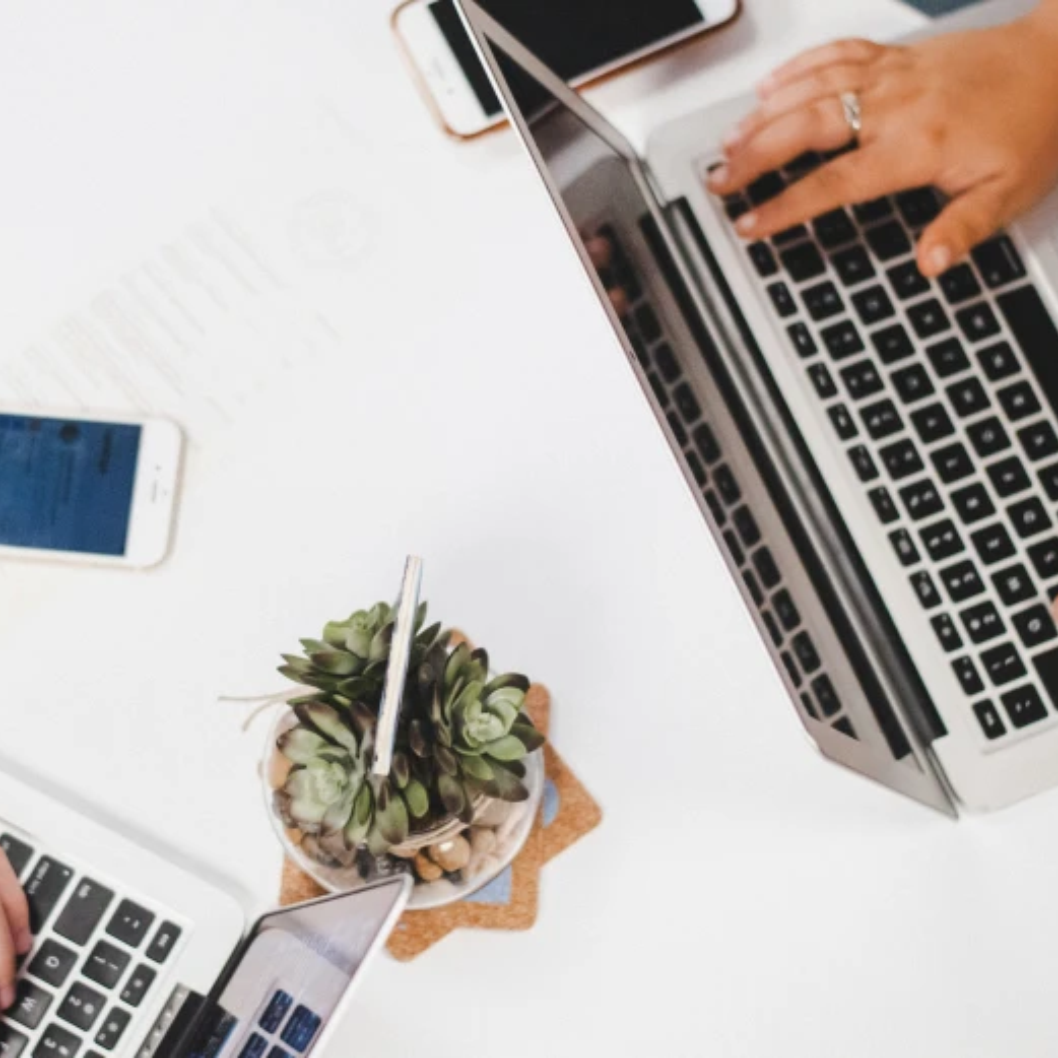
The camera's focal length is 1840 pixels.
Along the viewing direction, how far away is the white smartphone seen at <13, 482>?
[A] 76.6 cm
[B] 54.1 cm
A
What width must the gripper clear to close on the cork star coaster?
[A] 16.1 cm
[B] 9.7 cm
B
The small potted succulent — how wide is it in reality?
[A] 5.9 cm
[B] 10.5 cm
B
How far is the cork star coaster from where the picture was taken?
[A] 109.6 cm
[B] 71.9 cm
B
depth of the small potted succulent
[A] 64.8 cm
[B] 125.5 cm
A
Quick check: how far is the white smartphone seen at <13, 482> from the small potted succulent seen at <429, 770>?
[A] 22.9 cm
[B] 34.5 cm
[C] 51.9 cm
A
